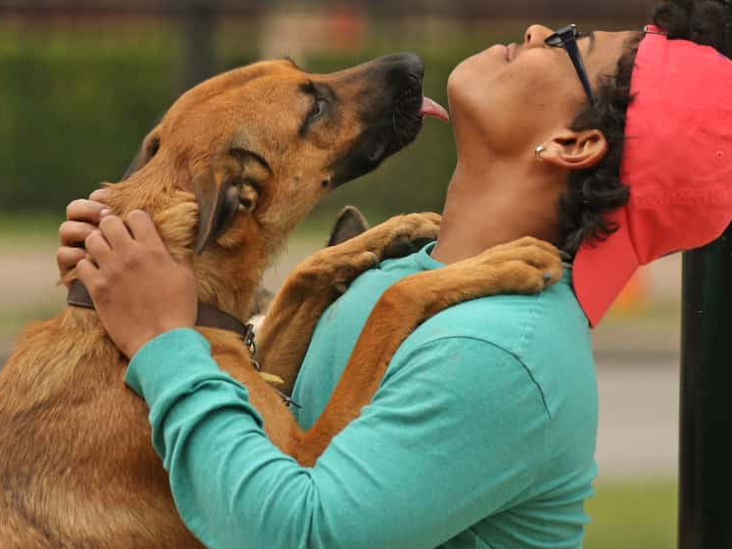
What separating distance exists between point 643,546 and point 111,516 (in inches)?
282

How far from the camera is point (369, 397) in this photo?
16.6ft

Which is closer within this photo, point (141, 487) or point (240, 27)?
point (141, 487)

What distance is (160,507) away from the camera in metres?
5.40

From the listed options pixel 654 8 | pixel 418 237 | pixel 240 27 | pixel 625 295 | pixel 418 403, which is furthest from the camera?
pixel 240 27

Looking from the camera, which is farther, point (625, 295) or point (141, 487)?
point (625, 295)

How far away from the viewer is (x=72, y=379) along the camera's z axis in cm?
551

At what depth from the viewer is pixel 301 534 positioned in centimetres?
421

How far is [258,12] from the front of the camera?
42.8 meters

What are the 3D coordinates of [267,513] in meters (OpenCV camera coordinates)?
(-0.16, 0.39, 4.23)

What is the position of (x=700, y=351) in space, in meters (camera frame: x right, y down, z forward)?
(0.69, 0.16, 5.42)

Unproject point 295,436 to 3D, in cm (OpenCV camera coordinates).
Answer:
(-14, 33, 533)

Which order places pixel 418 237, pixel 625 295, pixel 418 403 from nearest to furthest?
pixel 418 403 < pixel 418 237 < pixel 625 295

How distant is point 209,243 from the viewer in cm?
567

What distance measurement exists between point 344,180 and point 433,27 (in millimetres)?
35590

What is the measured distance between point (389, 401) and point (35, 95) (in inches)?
1278

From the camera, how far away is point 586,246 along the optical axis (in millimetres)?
4879

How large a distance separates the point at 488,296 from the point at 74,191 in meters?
32.4

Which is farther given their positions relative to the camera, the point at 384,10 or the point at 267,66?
the point at 384,10

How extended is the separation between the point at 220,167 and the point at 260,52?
98.1 feet

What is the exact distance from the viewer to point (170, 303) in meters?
4.93

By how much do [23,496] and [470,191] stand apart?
1138 mm

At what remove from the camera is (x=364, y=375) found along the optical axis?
511cm
